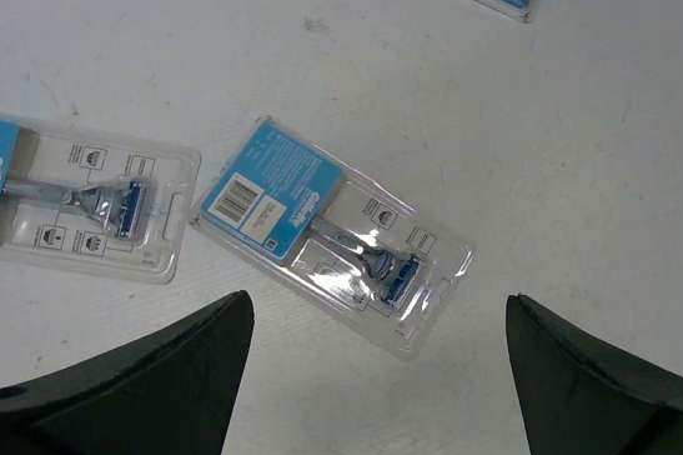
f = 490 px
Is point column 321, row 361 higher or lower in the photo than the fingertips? lower
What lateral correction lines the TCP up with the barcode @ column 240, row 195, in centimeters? 10.8 left
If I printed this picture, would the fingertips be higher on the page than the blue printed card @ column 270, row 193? no
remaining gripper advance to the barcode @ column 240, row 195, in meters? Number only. 0.162
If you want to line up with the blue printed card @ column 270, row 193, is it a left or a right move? left
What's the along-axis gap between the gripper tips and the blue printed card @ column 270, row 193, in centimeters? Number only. 16.6
